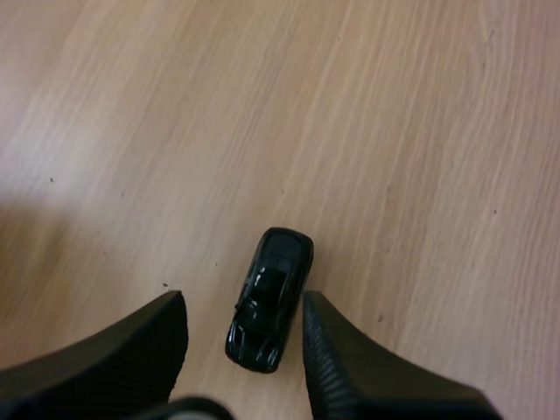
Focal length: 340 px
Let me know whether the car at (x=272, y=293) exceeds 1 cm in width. yes
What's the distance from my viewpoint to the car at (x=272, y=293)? approximately 15 cm
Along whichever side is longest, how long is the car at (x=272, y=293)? approximately 7 cm
